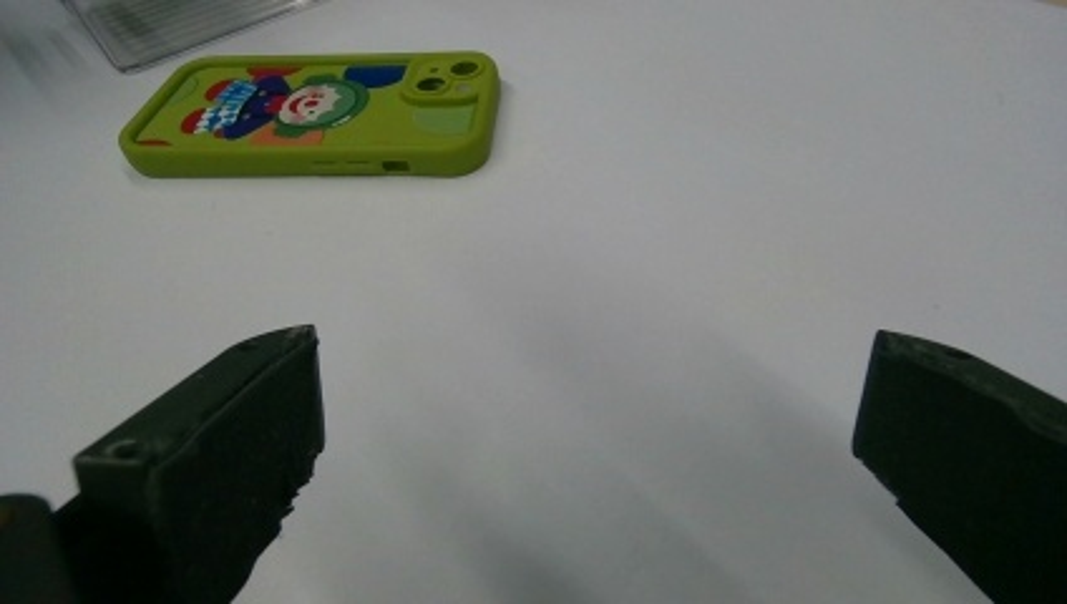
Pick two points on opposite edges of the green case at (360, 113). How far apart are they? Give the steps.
Actual size ≈ 15.3 cm
Endpoints: (139, 113), (494, 113)
Size in the image = 494 − 139 = 355 px
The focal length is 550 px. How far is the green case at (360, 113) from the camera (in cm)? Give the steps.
Distance from the camera = focal length × actual size / size in the image = 550 × 15.3 / 355 = 23.7 cm
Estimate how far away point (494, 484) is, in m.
0.141
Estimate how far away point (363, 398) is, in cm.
15.9
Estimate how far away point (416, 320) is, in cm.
17.5
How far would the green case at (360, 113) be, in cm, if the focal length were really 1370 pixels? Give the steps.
Distance from the camera = focal length × actual size / size in the image = 1370 × 15.3 / 355 = 59.0 cm
